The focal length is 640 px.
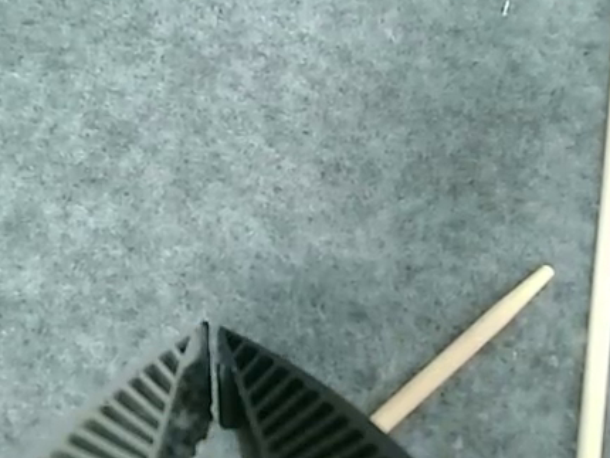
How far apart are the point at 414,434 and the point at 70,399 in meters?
0.085

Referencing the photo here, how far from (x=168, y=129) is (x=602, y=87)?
0.398 ft

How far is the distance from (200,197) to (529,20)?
105 millimetres

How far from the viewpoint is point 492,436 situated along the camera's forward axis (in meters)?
0.165

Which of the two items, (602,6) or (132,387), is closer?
(132,387)

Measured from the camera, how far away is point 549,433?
16.8cm

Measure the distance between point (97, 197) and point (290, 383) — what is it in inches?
2.99

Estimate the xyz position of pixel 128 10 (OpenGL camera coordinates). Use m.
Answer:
(-0.045, 0.055, -0.165)

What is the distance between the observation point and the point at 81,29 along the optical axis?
0.162 metres

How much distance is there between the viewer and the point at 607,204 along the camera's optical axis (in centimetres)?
18.0

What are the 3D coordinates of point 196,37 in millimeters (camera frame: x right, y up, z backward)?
(-28, 49, -167)

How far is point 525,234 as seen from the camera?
175 mm

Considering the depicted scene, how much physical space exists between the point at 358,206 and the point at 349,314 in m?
0.028

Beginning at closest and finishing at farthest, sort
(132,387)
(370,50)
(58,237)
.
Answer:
(132,387)
(58,237)
(370,50)

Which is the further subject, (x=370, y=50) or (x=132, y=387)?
(x=370, y=50)

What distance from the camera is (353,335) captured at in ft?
0.532

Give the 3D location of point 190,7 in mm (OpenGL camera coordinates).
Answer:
(-30, 57, -168)

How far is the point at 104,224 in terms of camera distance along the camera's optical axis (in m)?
0.155

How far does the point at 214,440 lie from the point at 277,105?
86 millimetres

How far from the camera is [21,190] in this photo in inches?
6.04

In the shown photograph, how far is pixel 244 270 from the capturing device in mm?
159

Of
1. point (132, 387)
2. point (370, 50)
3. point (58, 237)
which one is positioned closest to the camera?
point (132, 387)

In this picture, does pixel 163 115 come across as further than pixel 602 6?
No
